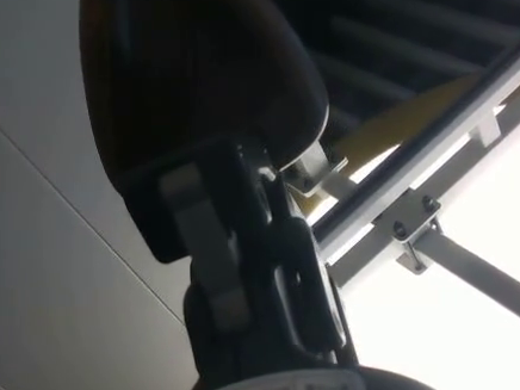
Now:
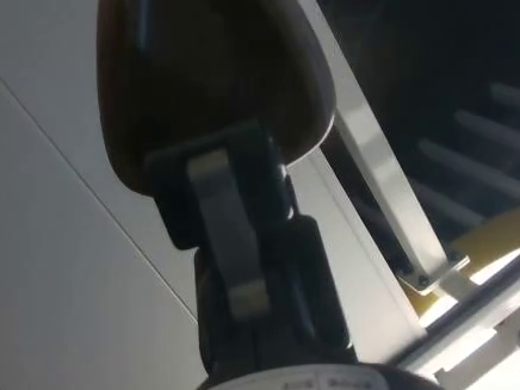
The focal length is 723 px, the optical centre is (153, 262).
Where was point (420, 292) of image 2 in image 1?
[305, 195]
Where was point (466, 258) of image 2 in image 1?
[345, 159]
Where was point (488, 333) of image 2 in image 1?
[366, 227]
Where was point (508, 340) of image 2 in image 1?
[385, 232]
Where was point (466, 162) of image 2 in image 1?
[343, 67]
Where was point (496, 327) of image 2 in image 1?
[374, 221]
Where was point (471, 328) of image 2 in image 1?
[351, 224]
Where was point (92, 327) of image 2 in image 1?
out of view
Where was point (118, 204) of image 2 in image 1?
[14, 123]
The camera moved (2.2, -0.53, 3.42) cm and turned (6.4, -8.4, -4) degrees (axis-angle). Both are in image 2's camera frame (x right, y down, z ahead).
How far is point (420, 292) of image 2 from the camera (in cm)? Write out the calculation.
In image 1: (305, 195)
Lens distortion: small
Corrected for the turn = (305, 195) rotated by (-6.4, 8.4, 4) degrees = (421, 290)
Shift in y = 290 − 292 = -2 px, too small to triangulate
Depth by eye ≈ 196.0 cm
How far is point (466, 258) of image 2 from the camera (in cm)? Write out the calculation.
In image 1: (345, 159)
Lens distortion: small
Corrected for the turn = (345, 159) rotated by (-6.4, 8.4, 4) degrees = (466, 255)
Shift in y = 255 − 258 = -3 px, too small to triangulate
Depth by eye ≈ 197.3 cm
